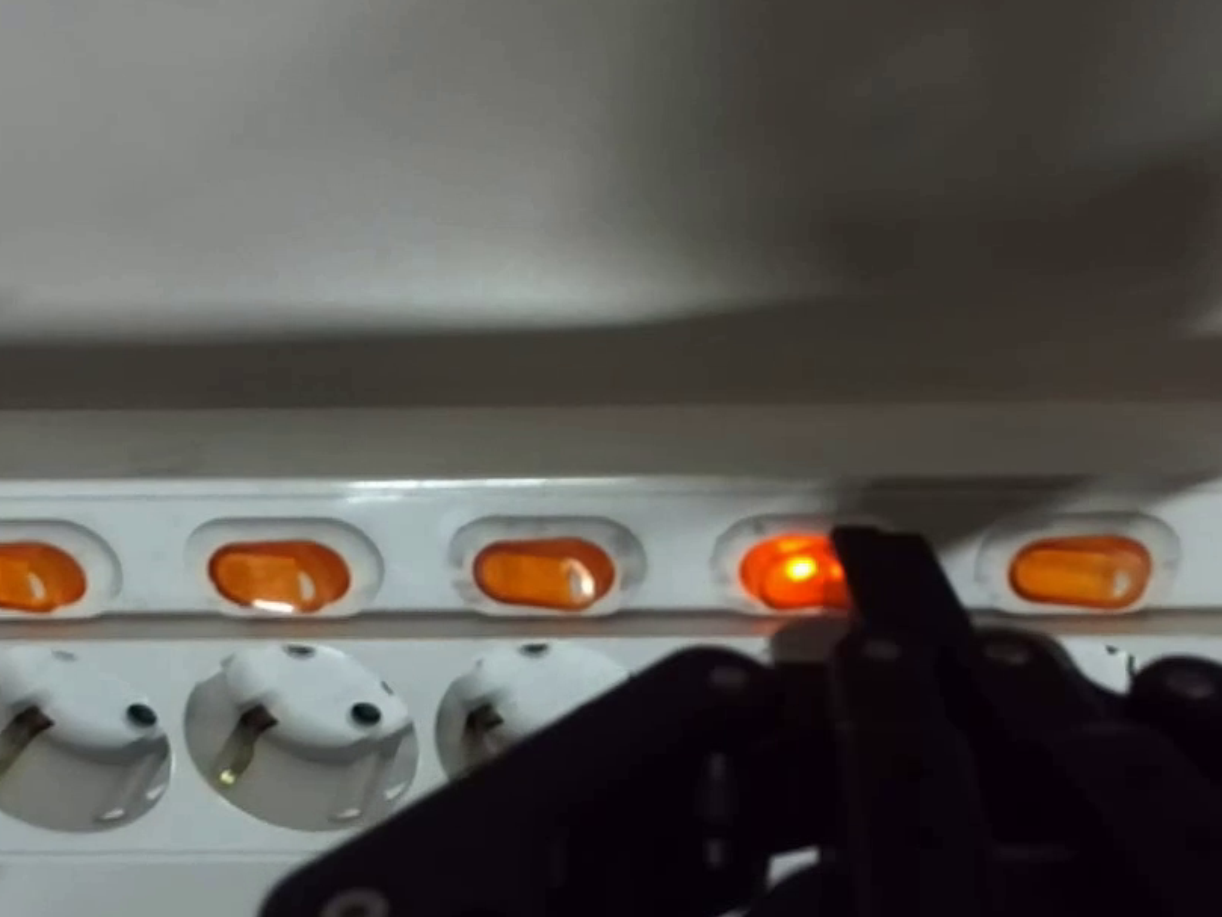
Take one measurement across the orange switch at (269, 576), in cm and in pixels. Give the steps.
True span ≈ 2.2 cm
Edges: (210, 576), (351, 576)
Apparent span = 351 − 210 = 141 px
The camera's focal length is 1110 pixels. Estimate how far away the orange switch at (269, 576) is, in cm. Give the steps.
Depth = focal length × true span ÷ apparent span = 1110 × 2.2 ÷ 141 = 17.3 cm
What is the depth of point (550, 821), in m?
0.096
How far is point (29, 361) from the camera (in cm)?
19.7
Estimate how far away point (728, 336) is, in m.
0.194
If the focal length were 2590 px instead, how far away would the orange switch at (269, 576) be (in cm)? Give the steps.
Depth = focal length × true span ÷ apparent span = 2590 × 2.2 ÷ 141 = 40.4 cm
